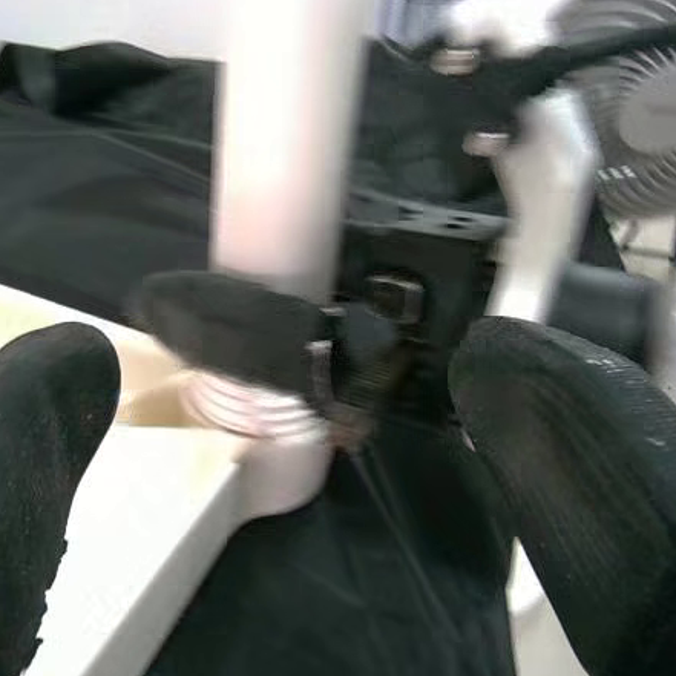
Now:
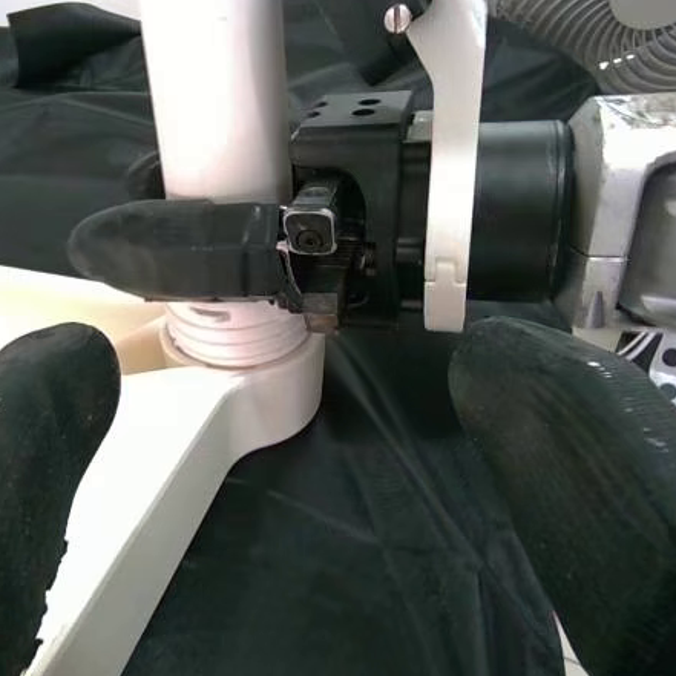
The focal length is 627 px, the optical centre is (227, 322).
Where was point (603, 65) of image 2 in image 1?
[604, 175]
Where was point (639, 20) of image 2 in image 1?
[648, 145]
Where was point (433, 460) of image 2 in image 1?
[421, 535]
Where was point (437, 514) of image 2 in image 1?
[421, 587]
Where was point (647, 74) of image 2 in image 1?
[643, 191]
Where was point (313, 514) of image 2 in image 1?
[306, 572]
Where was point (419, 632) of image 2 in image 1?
out of view
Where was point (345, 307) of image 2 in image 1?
moved
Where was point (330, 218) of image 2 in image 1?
moved
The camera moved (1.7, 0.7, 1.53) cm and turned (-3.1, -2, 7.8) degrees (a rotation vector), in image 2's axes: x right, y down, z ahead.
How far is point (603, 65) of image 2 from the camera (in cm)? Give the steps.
In image 1: (604, 175)
Lens distortion: too large to triangulate
Estimated depth: about 43.6 cm
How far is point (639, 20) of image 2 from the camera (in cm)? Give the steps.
In image 1: (648, 145)
Lens distortion: too large to triangulate
Estimated depth: about 40.6 cm
